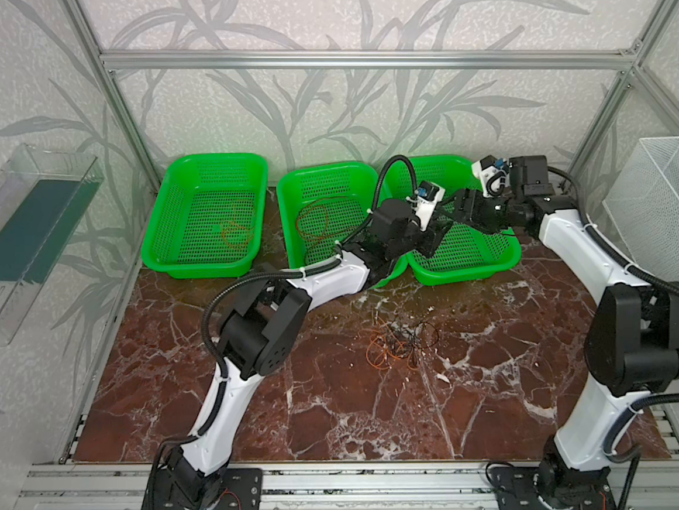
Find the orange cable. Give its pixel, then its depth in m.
(233, 230), 1.128 m
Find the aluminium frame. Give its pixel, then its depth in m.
(636, 58), 0.955 m
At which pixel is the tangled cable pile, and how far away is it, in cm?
(392, 338), 93.0 cm
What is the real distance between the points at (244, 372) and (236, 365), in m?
0.021
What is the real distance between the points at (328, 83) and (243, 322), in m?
0.664
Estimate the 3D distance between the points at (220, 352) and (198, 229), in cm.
60.0
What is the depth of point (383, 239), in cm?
76.2
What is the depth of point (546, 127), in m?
1.147
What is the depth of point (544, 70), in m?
1.017
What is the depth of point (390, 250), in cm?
79.6
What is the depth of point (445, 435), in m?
0.815
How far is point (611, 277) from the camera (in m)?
0.530
